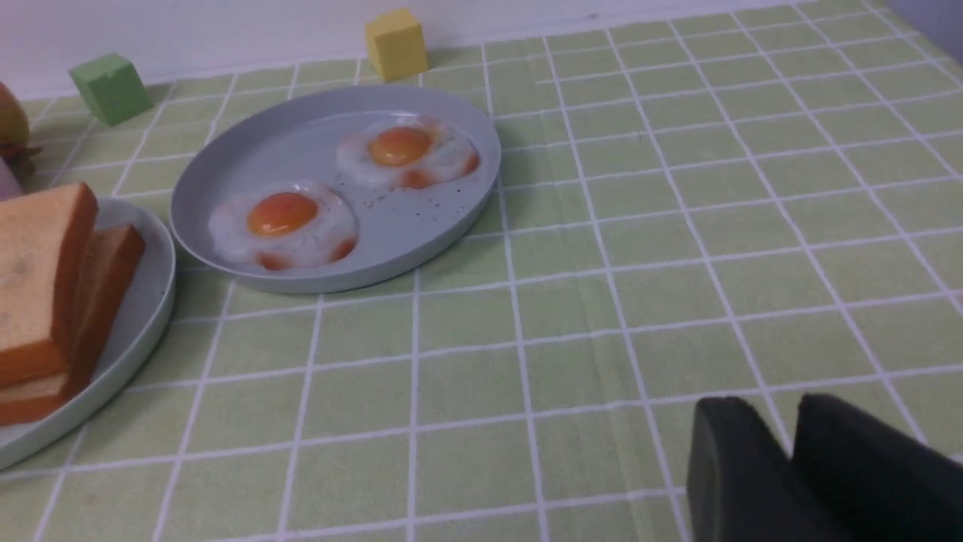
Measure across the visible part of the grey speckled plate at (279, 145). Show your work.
Actual size ≈ 18.5 cm
Edges: (172, 229), (499, 151)
Size in pixels = sqrt((499 - 172)^2 + (229 - 151)^2) = 336 px
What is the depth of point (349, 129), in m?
0.450
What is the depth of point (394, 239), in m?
0.366
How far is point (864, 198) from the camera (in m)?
0.358
